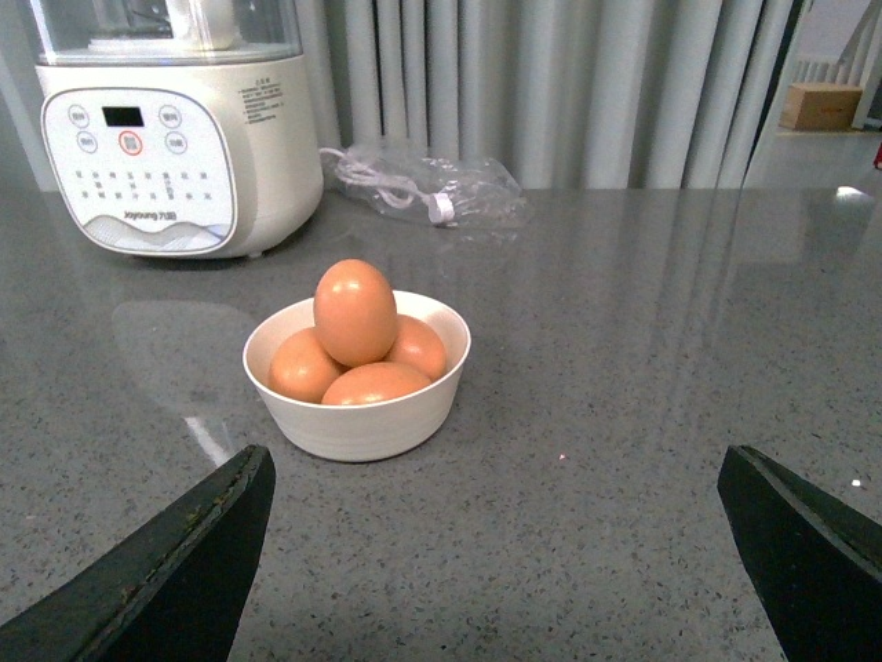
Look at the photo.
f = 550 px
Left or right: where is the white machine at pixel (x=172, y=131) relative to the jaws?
Left
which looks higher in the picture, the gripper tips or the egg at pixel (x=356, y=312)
The egg at pixel (x=356, y=312)
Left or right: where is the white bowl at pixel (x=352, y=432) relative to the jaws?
Left
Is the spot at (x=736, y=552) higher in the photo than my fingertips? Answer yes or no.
No
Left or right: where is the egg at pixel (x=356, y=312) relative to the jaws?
Left
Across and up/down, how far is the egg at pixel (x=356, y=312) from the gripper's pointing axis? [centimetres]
4.9 centimetres to the left, then 5.1 centimetres down
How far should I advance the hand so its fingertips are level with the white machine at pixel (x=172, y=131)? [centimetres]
34.9 centimetres
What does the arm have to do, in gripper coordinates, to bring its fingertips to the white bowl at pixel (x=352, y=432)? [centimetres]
4.9 centimetres to the left, then 9.1 centimetres down, then 11.7 centimetres forward
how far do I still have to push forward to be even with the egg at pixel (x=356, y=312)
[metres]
0.157 metres
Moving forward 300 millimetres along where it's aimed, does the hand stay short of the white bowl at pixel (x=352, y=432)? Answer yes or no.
No
